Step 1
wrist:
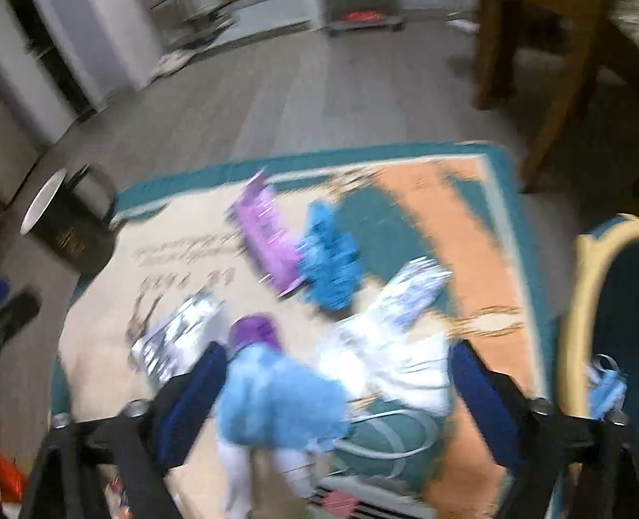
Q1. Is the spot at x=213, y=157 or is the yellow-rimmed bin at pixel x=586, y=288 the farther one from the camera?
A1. spot at x=213, y=157

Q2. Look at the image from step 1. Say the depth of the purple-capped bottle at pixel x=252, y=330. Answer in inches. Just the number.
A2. 7.8

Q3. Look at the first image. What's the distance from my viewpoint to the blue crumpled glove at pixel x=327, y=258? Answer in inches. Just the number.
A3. 8.2

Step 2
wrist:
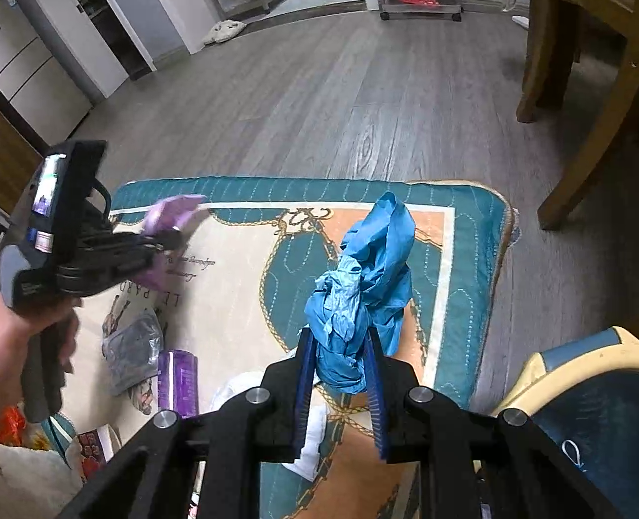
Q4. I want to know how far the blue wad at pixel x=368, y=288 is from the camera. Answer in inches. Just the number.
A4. 4.7

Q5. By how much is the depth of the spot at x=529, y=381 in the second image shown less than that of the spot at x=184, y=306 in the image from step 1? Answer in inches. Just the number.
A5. 4.4

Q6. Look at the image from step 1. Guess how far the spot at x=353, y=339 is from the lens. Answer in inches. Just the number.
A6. 7.6

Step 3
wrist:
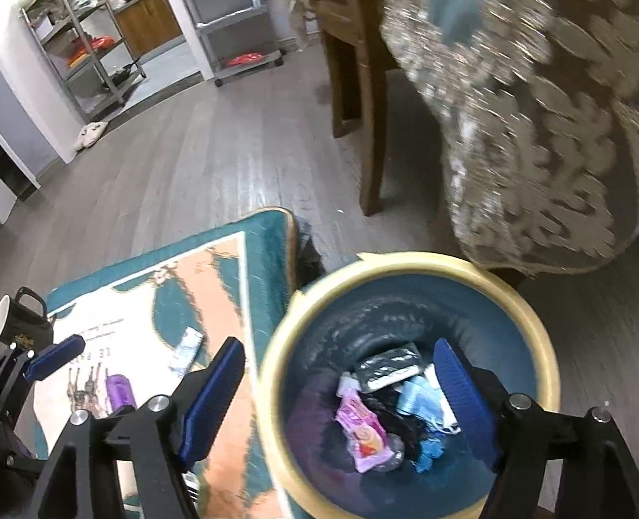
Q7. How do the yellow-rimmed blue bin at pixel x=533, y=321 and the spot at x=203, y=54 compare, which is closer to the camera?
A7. yellow-rimmed blue bin at pixel x=533, y=321

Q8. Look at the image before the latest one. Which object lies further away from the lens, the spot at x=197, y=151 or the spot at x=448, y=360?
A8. spot at x=197, y=151

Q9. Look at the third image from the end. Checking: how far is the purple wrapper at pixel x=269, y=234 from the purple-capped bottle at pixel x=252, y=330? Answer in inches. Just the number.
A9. 3.3

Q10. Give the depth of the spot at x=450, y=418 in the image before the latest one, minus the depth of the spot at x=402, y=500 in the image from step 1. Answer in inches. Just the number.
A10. -2.4

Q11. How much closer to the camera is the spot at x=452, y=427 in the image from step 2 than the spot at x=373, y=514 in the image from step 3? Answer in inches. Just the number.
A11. 5.0

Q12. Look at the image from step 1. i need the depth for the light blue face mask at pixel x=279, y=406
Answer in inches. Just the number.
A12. 5.6

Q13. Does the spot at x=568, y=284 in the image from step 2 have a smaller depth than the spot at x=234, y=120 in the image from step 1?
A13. yes

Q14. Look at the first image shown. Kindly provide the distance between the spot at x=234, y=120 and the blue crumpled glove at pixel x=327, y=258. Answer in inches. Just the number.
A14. 31.9

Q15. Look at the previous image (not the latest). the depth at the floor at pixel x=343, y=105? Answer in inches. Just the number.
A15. 28.0

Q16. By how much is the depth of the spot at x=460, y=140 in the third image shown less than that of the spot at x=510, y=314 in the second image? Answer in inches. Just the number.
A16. 7.6

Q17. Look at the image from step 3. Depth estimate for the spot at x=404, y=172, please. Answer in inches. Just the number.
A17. 27.1

